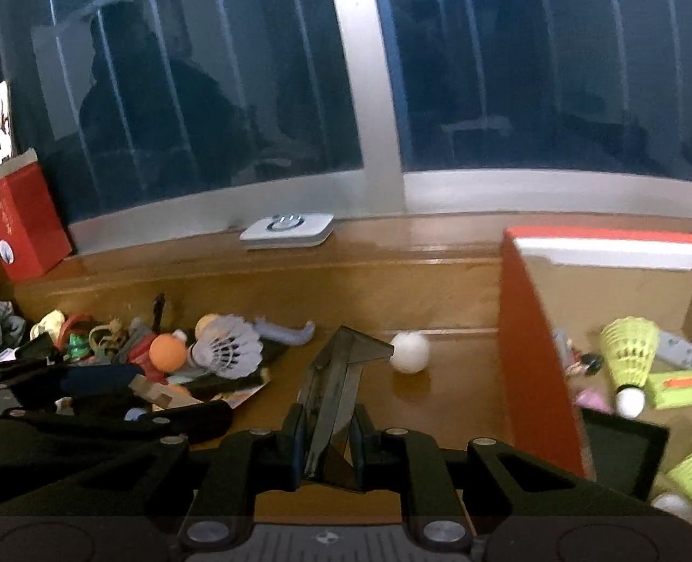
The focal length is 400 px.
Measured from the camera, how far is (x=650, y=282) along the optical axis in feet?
1.07

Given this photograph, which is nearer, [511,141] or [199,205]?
[511,141]

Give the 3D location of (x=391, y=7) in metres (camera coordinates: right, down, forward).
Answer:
(0.053, -0.304, 0.369)

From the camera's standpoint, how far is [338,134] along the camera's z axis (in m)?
0.47

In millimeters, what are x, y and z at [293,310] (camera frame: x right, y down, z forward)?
(-58, 32, 437)

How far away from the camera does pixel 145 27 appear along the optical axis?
431mm

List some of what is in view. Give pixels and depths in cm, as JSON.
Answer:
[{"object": "red box", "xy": [535, 352], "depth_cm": 24.4}]

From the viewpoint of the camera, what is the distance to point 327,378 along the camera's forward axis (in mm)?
148

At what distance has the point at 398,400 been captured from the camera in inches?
13.59

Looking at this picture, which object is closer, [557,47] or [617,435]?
[617,435]

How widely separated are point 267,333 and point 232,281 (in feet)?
0.23

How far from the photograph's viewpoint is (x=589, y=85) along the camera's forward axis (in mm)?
364

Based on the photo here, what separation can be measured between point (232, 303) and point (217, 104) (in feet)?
0.88

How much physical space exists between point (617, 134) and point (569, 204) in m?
0.12

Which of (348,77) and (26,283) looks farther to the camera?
(26,283)

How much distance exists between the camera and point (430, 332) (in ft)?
1.37

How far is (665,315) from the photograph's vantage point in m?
0.34

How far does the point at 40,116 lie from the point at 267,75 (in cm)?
44.7
